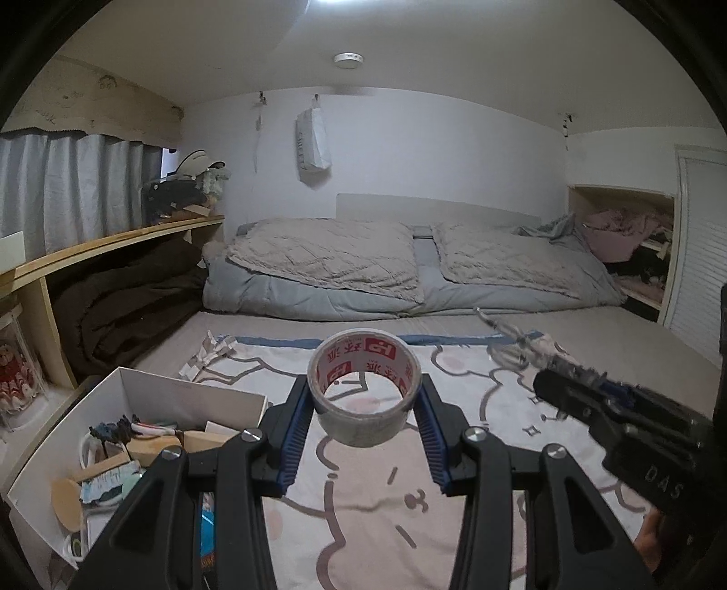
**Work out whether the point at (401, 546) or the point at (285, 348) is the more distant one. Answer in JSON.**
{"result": "point at (285, 348)"}

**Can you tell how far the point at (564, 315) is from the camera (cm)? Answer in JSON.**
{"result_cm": 92.3}

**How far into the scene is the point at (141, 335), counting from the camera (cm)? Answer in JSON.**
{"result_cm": 50.1}

